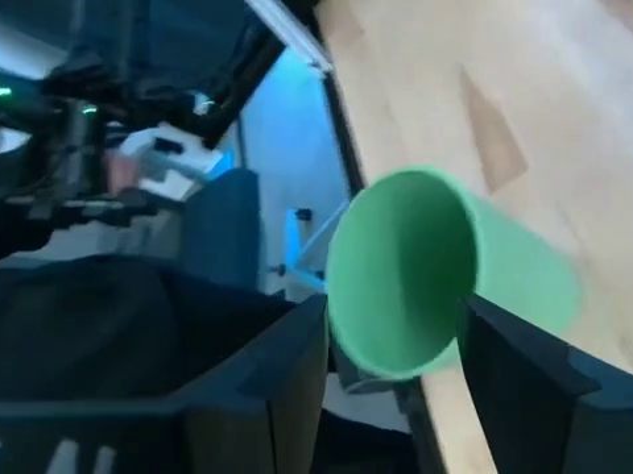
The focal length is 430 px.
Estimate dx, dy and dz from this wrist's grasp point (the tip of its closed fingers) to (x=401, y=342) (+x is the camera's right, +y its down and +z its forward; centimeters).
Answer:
(1.9, 3.1, 9.1)

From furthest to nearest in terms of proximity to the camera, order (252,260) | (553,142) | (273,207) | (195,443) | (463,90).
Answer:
(273,207)
(252,260)
(463,90)
(553,142)
(195,443)

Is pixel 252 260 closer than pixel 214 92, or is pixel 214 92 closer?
pixel 214 92

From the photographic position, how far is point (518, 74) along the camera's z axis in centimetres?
29.2

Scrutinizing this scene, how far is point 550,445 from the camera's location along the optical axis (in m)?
0.062

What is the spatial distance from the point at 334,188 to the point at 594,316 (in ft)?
5.928

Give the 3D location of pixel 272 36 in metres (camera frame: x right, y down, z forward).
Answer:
(-0.060, -0.281, 0.608)

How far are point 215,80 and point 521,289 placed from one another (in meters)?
0.683

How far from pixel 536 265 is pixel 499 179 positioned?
123mm

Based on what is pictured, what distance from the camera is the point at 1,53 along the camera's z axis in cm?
272.5

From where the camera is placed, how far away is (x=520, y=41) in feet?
0.973

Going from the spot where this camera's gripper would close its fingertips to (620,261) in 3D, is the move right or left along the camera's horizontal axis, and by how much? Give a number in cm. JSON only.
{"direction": "right", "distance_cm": 14.4}

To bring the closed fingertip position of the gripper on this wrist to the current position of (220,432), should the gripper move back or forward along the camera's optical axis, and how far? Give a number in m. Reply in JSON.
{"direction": "back", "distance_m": 0.065}

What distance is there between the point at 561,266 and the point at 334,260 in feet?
0.405

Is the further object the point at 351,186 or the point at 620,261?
the point at 351,186

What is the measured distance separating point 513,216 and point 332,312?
0.502 feet

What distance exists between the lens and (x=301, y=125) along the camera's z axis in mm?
2446

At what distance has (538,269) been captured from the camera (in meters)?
0.185

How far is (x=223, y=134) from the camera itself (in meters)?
0.736

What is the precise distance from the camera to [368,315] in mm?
205

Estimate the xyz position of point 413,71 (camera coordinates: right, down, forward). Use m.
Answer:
(0.089, -0.151, 0.384)

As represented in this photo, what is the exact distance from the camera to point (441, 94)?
350mm

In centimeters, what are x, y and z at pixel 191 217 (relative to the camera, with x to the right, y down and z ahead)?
(-49.7, -7.7, 178.7)

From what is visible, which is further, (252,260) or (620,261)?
(252,260)

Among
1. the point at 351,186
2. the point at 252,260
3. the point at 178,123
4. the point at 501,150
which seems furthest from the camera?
the point at 252,260

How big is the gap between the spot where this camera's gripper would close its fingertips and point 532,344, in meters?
0.039

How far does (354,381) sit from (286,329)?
225 millimetres
